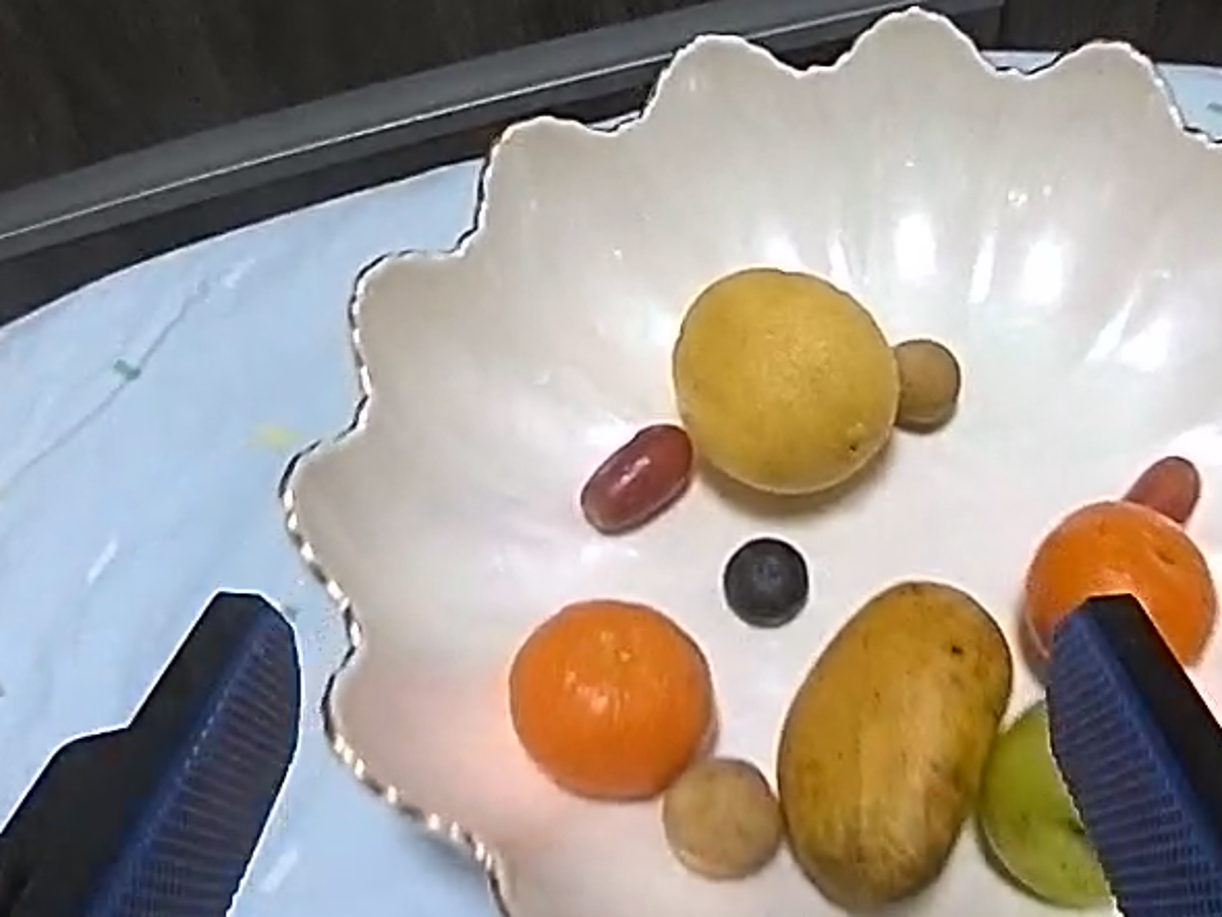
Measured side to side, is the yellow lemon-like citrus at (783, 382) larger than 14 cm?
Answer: No.
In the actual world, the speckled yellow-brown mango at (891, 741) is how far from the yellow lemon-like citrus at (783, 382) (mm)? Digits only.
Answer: 92
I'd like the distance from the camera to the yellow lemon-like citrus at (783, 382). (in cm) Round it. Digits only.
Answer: 30
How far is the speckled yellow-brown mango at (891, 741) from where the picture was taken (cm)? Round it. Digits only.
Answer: 24
